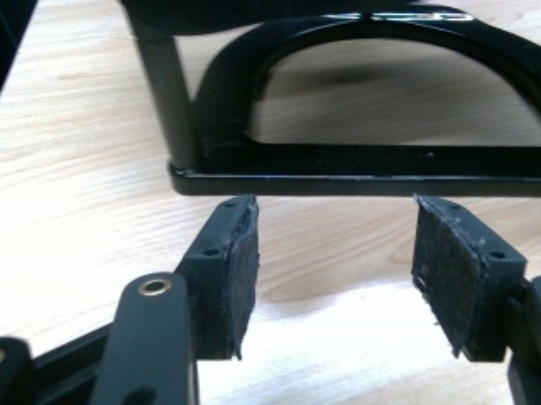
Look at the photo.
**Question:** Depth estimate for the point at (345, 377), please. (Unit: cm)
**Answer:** About 13.2 cm

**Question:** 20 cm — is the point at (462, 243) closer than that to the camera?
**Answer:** Yes

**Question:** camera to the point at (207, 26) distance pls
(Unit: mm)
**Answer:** About 148 mm

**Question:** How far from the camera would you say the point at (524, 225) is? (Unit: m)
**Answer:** About 0.173 m

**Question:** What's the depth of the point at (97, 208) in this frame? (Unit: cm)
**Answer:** About 19.8 cm

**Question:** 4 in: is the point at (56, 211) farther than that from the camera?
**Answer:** Yes

